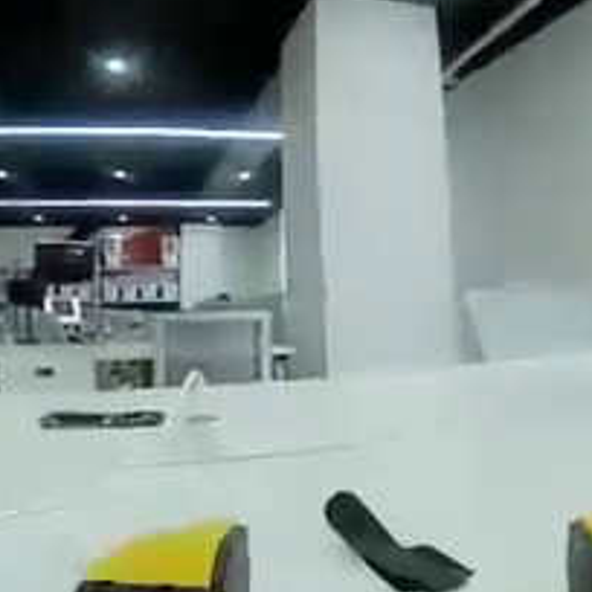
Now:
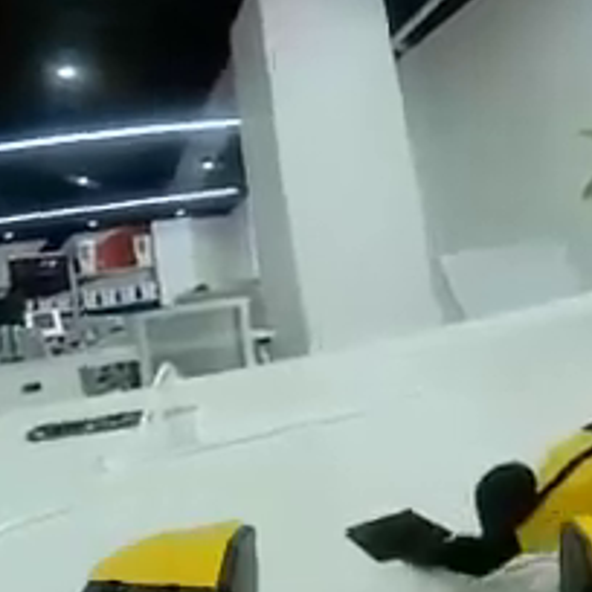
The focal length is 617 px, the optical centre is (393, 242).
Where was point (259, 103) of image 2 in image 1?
[303, 119]
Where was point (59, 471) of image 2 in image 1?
[75, 462]
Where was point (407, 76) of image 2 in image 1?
[454, 110]
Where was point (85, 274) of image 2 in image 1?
[109, 267]
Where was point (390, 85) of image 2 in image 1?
[435, 117]
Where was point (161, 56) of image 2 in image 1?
[210, 61]
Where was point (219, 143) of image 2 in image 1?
[258, 154]
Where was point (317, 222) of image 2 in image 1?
[349, 245]
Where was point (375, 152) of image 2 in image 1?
[414, 182]
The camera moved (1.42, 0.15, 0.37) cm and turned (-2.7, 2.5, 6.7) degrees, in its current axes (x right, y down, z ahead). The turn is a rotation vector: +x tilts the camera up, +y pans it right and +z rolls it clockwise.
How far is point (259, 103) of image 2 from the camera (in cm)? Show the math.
Same point in image 1: (303, 119)
Lens distortion: small
Corrected for the turn = (303, 119) rotated by (2.7, -2.5, -6.7) degrees = (259, 101)
Disparity in y = 101 - 103 = -2 px, too small to triangulate
Depth ≈ 286.4 cm
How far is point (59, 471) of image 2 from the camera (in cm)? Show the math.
Same point in image 1: (75, 462)
Lens distortion: too large to triangulate
Depth ≈ 43.2 cm
